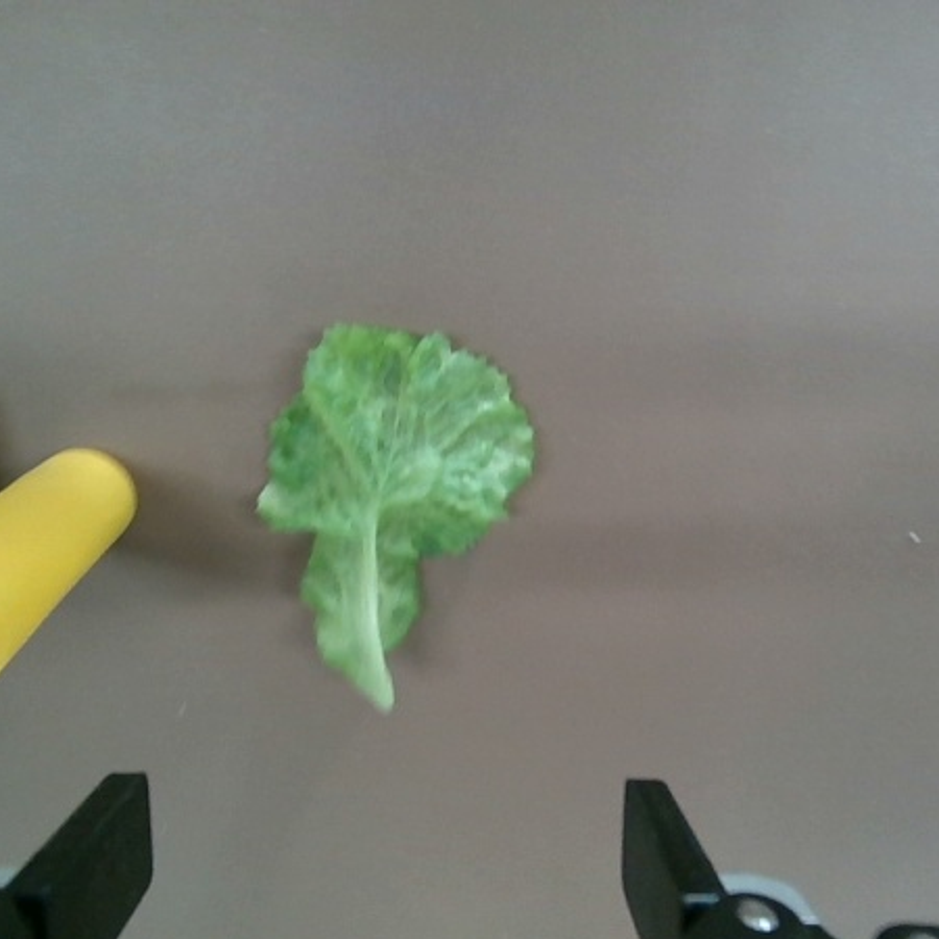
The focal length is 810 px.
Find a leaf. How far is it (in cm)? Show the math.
Position in the image: (403, 447)
Opposite edges: (307, 601), (458, 351)
Size in pixels = √((458 - 307)² + (601 - 351)²) = 292 px
Actual size ≈ 13.5 cm
Distance = focal length × actual size / size in pixels = 810 × 13.5 / 292 = 37.4 cm
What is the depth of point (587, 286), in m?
0.35
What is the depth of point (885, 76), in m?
0.32
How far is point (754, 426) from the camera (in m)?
0.37
